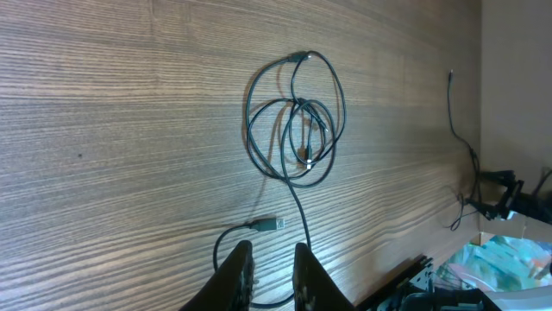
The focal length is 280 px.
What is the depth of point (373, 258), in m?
0.513
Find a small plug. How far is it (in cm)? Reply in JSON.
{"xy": [269, 224], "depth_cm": 34.9}
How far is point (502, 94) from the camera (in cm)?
80.7
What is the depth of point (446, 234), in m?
0.725
